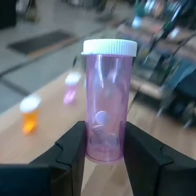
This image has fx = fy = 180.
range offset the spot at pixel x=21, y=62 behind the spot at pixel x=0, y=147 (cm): 207.7
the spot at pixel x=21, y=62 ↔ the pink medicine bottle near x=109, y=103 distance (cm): 252.7
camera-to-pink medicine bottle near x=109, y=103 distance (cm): 9.2
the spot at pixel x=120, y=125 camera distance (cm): 9.6
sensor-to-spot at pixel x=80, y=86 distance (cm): 44.8
